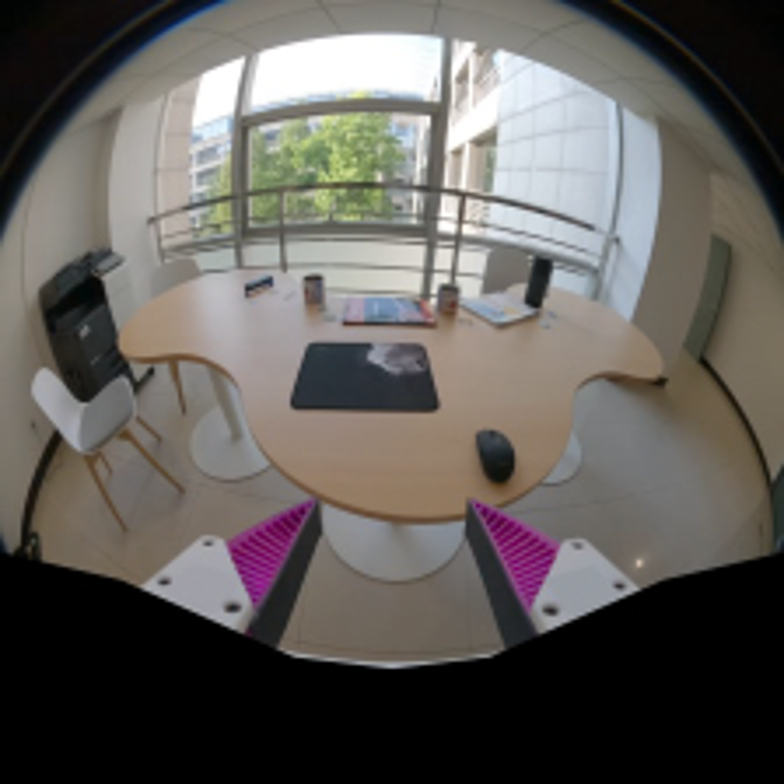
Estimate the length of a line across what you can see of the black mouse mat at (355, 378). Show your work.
True size ≈ 29.3 cm
Edges: (299, 378), (432, 378)
Size in the image = 432 − 299 = 133 px
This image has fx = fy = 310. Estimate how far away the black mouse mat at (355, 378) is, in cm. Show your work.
Distance from the camera = focal length × true size / size in the image = 310 × 29.3 / 133 = 68.3 cm
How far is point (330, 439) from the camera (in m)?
0.523
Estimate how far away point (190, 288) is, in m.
1.133
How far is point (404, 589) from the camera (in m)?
0.960
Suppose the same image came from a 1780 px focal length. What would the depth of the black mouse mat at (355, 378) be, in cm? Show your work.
Distance from the camera = focal length × true size / size in the image = 1780 × 29.3 / 133 = 392.1 cm
